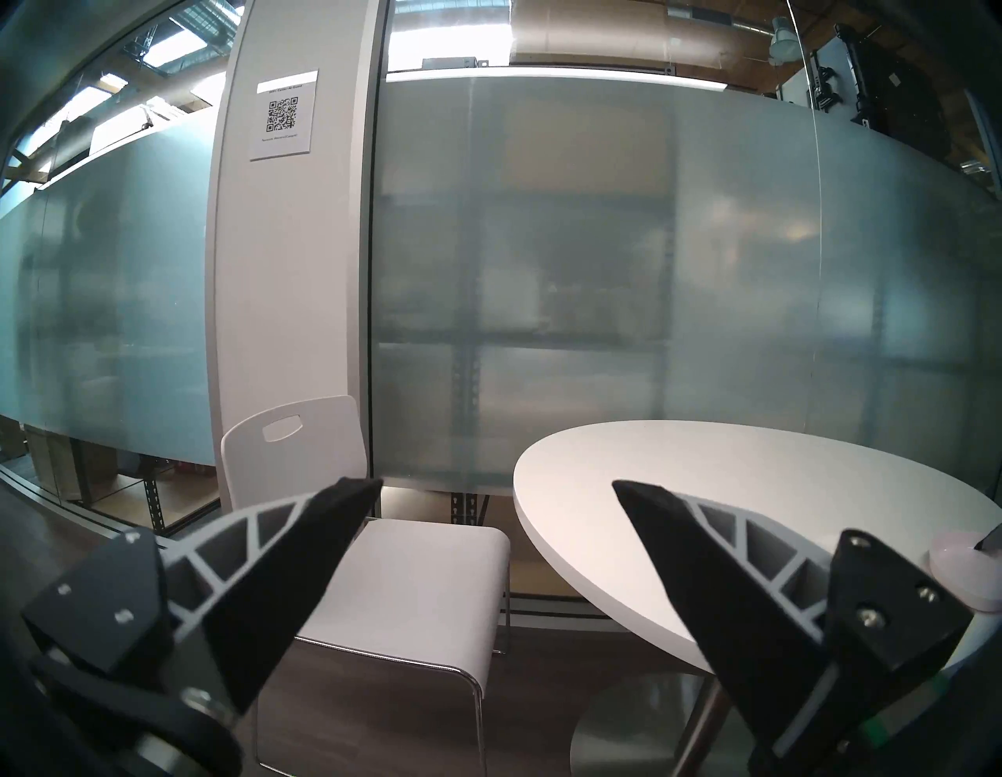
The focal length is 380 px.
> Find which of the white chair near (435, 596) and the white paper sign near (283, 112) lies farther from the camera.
The white paper sign.
